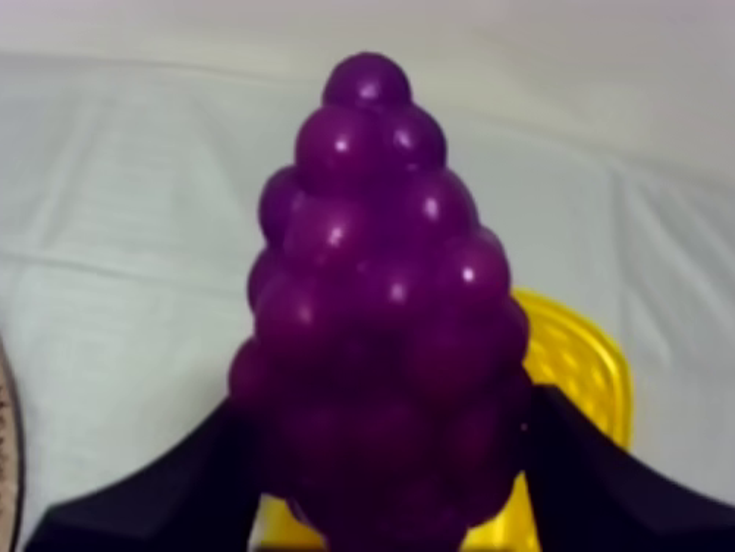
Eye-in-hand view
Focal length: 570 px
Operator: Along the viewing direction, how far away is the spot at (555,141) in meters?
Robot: 0.480 metres
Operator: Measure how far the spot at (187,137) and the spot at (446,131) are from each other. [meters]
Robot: 0.216 metres
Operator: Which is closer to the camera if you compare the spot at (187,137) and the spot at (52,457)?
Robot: The spot at (52,457)
